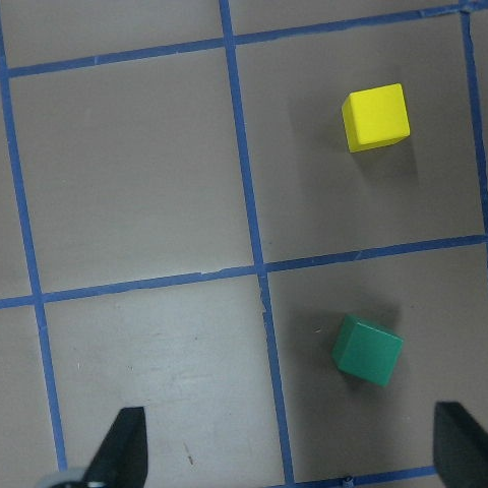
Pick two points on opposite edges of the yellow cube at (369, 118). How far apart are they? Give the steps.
True size ≈ 6.0 cm
Edge pixels: (344, 124), (407, 111)
Size in pixels = sqrt((407 - 344)^2 + (124 - 111)^2) = 64 px
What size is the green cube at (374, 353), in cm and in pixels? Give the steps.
True size ≈ 6.2 cm
Edge pixels: (335, 339), (396, 362)
Size in pixels = sqrt((396 - 335)^2 + (362 - 339)^2) = 65 px
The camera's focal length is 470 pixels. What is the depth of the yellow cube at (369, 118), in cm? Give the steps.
Depth = focal length * true size / size in pixels = 470 * 6.0 / 64 = 44.1 cm
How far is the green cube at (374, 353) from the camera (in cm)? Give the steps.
Depth = focal length * true size / size in pixels = 470 * 6.2 / 65 = 44.8 cm
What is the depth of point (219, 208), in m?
0.493
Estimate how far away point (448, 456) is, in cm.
13.5
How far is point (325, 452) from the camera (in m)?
0.501
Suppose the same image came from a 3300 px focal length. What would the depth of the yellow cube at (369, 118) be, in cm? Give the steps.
Depth = focal length * true size / size in pixels = 3300 * 6.0 / 64 = 309.4 cm
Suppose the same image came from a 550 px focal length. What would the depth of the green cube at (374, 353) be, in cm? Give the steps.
Depth = focal length * true size / size in pixels = 550 * 6.2 / 65 = 52.5 cm
